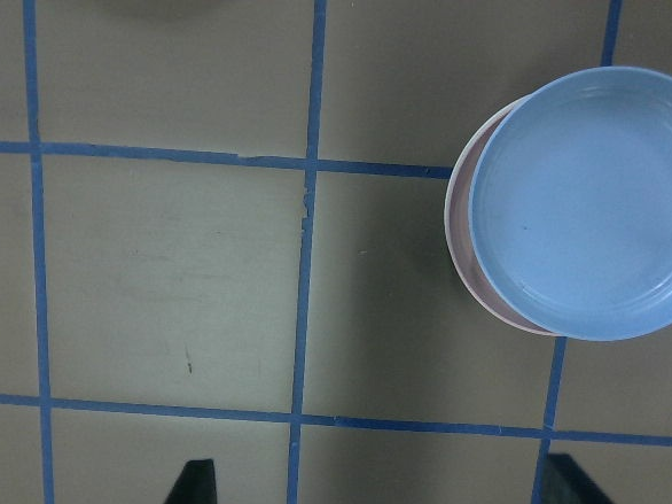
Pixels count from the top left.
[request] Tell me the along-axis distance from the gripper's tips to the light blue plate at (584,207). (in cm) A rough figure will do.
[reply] 26 centimeters.
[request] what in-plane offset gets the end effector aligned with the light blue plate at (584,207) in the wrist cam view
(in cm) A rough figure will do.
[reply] 18 centimeters to the right and 8 centimeters up.
